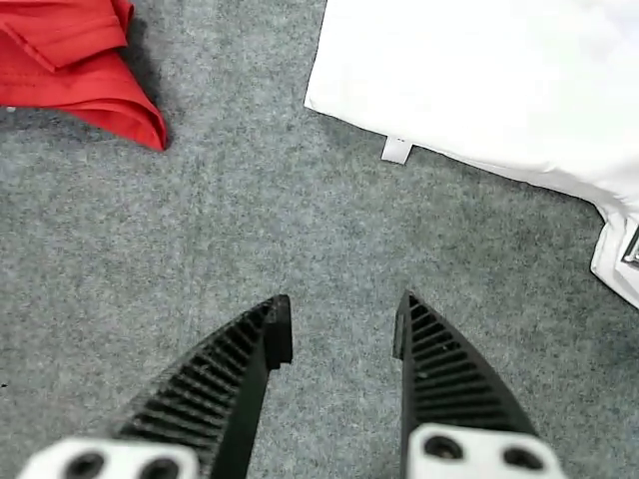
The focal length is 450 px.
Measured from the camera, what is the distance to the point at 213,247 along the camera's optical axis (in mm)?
267

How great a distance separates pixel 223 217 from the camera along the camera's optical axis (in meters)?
0.27

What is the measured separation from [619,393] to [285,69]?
10.43 inches

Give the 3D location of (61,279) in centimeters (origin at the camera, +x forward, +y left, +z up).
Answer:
(26.9, 14.5, -2.7)

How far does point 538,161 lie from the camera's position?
9.98 inches

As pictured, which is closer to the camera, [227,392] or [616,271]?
[227,392]

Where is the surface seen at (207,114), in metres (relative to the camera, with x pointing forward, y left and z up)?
(0.274, 0.061, 0.073)

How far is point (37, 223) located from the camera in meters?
0.27

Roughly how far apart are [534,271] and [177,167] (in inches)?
8.50

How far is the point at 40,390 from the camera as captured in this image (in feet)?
0.86

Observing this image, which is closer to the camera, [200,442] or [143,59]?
[200,442]

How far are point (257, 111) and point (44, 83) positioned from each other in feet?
0.38

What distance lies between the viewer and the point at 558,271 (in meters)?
0.26

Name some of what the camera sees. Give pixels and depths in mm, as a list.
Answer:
- grey table (151, 250): 268 mm

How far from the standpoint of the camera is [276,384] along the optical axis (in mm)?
257

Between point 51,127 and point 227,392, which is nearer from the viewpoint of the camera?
point 227,392

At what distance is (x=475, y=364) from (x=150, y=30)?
0.902 ft

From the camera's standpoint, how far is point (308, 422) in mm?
254
